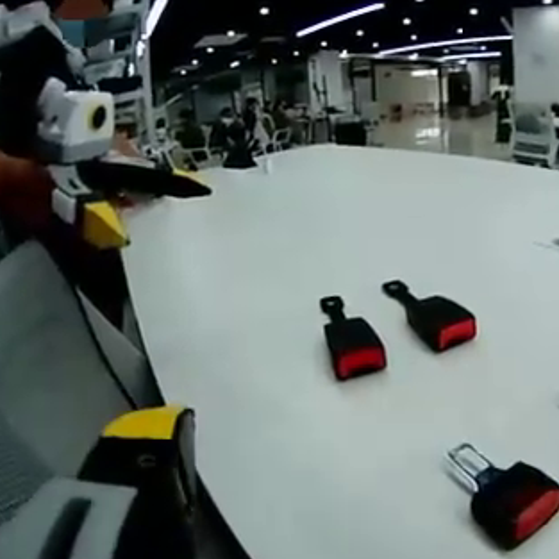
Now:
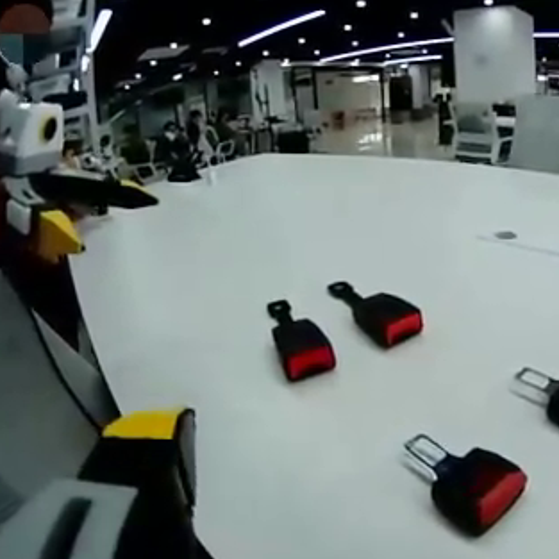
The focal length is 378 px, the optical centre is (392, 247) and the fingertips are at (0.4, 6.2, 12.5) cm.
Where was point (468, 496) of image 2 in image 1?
[507, 511]
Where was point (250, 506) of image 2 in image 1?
[288, 503]
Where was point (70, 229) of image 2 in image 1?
[115, 222]
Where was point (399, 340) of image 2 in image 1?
[451, 345]
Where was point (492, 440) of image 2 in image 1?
[535, 454]
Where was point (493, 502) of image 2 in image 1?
[531, 518]
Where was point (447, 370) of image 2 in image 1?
[496, 379]
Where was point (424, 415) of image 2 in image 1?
[469, 423]
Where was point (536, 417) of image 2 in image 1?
out of view
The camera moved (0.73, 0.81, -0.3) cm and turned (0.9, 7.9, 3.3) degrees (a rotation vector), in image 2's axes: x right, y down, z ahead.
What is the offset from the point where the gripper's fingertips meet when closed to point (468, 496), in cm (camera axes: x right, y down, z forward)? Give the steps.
Match in image 1: (507, 511)
Lens distortion: too large to triangulate
Estimated depth ~ 18.9 cm
Right of the camera ~ 4.6 cm
Down from the camera ~ 15.0 cm
Offset = (right, down, depth) - fingertips = (4.6, 15.0, 18.9) - (0.4, 6.2, 12.5) = (4.2, 8.8, 6.4) cm
Between the fingers? no
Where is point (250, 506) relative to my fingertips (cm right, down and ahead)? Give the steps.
Match in image 1: (288, 503)
Lens distortion: too large to triangulate
Estimated depth ~ 20.4 cm
Right of the camera ~ -9.8 cm
Down from the camera ~ 18.0 cm
Offset = (right, down, depth) - fingertips = (-9.8, 18.0, 20.4) - (0.4, 6.2, 12.5) = (-10.2, 11.8, 7.9) cm
Between the fingers? no
